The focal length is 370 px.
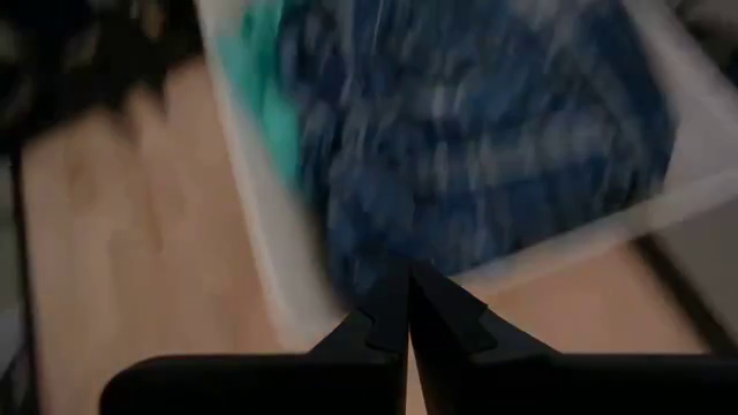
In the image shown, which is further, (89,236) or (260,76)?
(89,236)

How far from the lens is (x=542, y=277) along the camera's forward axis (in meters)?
0.410

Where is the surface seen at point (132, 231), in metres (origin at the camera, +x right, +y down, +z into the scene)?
(-0.340, 0.030, 0.524)

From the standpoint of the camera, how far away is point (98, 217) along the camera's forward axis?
21.35 inches

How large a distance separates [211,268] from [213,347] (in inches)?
3.90

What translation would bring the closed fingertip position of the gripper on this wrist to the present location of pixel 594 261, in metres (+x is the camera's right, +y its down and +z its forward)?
(0.231, 0.037, 0.295)

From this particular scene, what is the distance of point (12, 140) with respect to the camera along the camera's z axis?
0.604 m

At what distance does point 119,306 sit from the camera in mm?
492

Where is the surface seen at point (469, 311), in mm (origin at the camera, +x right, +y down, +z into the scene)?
(19, 20, 72)

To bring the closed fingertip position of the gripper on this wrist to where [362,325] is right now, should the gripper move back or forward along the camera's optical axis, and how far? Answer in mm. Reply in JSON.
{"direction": "back", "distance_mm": 43}

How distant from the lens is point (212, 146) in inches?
21.40

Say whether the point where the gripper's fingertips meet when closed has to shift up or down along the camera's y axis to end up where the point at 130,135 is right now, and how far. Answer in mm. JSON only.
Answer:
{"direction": "up", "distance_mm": 135}

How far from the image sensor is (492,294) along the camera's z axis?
0.415 meters

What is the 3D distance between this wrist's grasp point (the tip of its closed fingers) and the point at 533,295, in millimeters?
349

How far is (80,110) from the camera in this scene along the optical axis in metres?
0.610

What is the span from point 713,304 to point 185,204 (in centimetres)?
63.1

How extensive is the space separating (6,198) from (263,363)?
0.793 m

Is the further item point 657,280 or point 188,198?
point 188,198

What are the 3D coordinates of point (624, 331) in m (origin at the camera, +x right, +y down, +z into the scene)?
(0.259, 0.125, 0.381)

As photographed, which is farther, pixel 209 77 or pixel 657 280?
pixel 209 77

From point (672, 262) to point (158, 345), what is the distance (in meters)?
0.601

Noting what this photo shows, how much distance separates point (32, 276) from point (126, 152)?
21.7 cm

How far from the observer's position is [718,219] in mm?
385

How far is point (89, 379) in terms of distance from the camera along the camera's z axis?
18.42 inches

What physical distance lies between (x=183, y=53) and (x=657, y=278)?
719 millimetres
